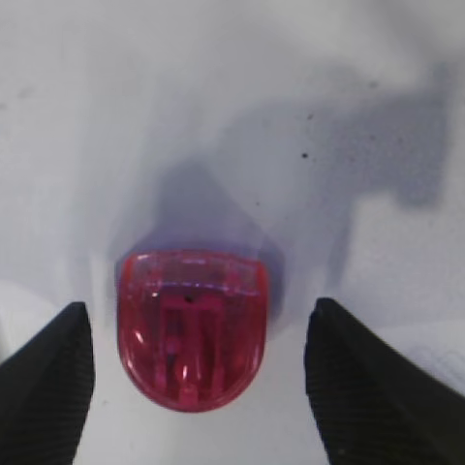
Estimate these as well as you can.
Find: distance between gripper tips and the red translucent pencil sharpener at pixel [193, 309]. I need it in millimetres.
7 mm
